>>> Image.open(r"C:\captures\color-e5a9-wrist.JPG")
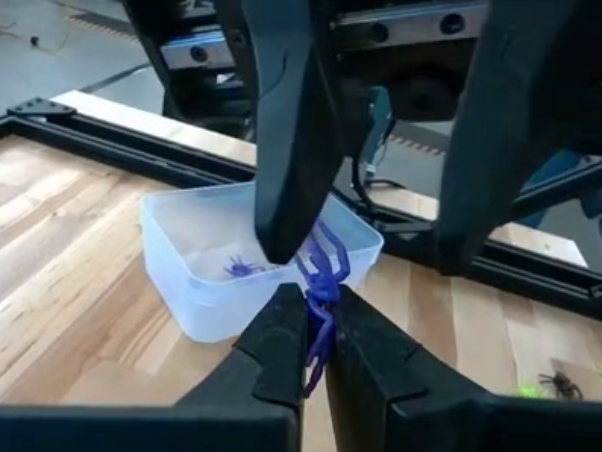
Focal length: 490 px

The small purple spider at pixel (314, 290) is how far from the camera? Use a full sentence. From where the picture was taken, the small purple spider at pixel (314, 290) is about 10.1 centimeters away.
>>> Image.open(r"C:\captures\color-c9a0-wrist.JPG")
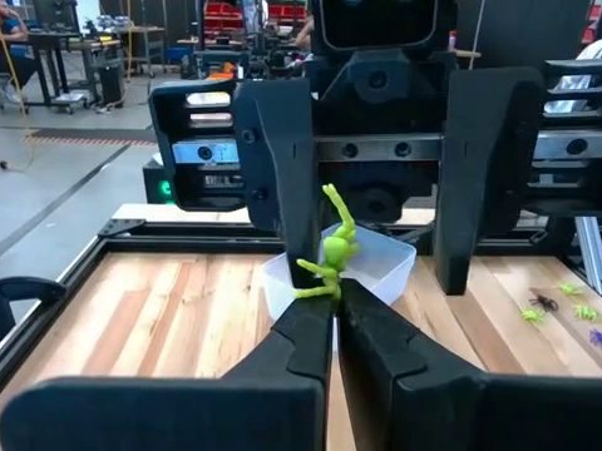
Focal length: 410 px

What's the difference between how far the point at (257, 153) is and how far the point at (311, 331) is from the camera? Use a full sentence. Compared with the point at (311, 331), the point at (257, 153) is farther from the lens by 8.0 centimeters.
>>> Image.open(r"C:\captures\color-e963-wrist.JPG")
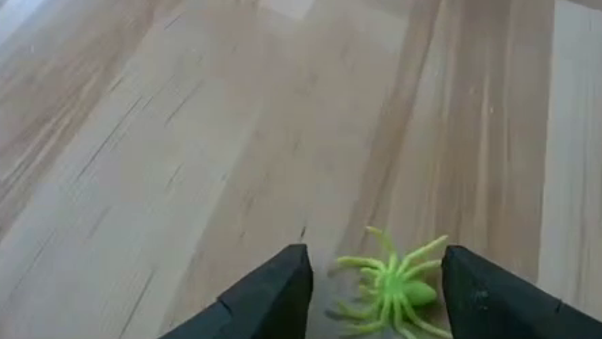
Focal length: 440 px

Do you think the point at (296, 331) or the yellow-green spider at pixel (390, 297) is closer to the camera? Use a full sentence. Measured from the camera, the closer of the point at (296, 331) and the yellow-green spider at pixel (390, 297) is the point at (296, 331).
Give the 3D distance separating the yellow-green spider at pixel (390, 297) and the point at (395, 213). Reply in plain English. Straight-line distance, the yellow-green spider at pixel (390, 297) to the point at (395, 213): 2.4 centimeters.
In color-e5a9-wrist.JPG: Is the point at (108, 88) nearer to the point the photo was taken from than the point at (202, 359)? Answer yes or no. no
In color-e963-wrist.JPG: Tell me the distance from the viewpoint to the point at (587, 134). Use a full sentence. The distance from the camera to the point at (587, 134) comes out to 13.8 centimeters.
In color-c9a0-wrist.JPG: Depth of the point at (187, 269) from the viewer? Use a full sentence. The camera sees the point at (187, 269) at a depth of 60.8 centimeters.
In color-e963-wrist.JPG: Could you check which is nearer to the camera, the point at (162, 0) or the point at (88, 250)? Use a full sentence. Of the point at (162, 0) and the point at (88, 250), the camera is closer to the point at (88, 250).
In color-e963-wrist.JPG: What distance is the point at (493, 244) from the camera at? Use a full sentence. The camera sees the point at (493, 244) at a depth of 11.7 centimeters.
